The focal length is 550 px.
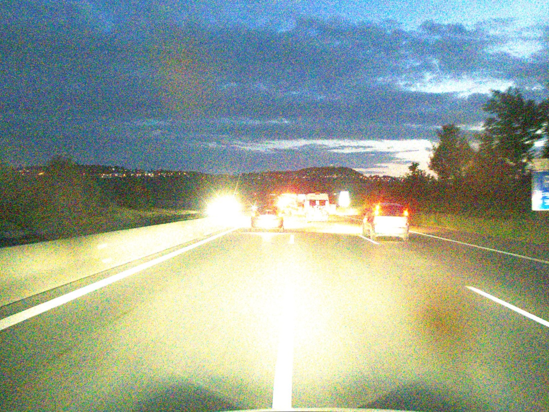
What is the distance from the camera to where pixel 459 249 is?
1972 cm

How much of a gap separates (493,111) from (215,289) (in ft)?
123

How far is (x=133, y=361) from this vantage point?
17.9 feet

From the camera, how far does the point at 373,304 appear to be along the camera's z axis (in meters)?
8.62

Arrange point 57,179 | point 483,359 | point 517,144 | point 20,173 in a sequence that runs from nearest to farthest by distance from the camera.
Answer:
point 483,359 → point 517,144 → point 20,173 → point 57,179

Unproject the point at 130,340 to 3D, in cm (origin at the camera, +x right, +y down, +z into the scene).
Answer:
(-158, 142, 620)

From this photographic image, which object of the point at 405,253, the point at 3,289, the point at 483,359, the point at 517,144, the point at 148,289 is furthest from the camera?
the point at 517,144

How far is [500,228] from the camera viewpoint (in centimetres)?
2909

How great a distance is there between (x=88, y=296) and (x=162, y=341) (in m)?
3.43

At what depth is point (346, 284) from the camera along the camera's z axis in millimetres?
10766

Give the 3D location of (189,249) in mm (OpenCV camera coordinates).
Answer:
(-2759, 1360, 18239)

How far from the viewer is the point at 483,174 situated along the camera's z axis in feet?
149

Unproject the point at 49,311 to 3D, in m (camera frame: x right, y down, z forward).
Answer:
(-3.11, 1.39, 7.82)

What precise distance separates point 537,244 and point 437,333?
1809cm

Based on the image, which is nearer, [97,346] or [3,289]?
[97,346]

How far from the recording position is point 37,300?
8.70 metres

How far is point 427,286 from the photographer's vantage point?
10.4 meters

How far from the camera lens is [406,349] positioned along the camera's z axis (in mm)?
5923

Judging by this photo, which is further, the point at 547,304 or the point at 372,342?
the point at 547,304

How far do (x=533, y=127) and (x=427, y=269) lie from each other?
3360 cm

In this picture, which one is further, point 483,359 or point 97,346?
point 97,346

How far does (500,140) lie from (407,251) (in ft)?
91.9

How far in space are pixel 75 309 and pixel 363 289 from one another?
4.99m
